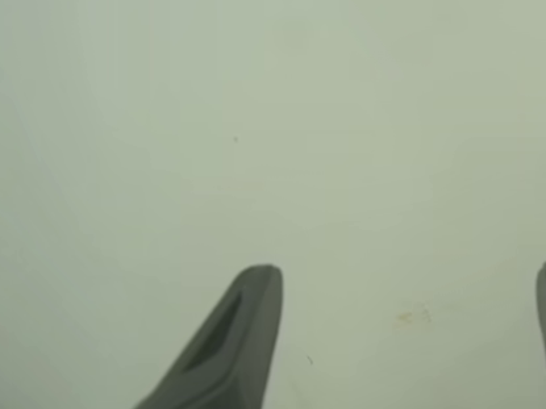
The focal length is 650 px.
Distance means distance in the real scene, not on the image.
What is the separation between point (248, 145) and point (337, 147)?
84mm

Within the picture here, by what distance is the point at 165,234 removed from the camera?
0.70 meters

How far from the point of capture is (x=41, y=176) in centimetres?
72.0

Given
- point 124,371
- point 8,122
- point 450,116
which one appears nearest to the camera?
point 450,116

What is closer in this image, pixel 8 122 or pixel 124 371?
pixel 8 122

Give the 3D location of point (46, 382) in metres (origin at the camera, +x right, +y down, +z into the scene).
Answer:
(-0.275, 0.223, 0.873)

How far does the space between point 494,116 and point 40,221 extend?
0.48 metres

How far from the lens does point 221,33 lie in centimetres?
57.9

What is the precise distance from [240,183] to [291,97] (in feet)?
0.34

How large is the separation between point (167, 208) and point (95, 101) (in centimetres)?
11.6

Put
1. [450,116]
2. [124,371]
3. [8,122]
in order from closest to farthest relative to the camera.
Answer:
[450,116] < [8,122] < [124,371]

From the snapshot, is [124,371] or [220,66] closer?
[220,66]

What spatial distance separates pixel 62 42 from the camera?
0.64 metres

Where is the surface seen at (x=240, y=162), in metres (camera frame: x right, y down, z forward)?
(-0.027, -0.037, 0.631)

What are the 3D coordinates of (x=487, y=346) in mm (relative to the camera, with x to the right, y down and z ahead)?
(216, 145, 629)

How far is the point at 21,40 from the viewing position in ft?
2.14

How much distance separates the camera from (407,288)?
0.63m

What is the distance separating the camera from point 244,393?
0.10 metres

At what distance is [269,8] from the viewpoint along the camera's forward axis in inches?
21.80

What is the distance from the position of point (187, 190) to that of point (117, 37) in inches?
5.75

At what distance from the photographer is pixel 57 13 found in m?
0.63

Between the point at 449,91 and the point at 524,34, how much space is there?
7.5 cm

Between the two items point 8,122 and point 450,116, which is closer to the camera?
point 450,116
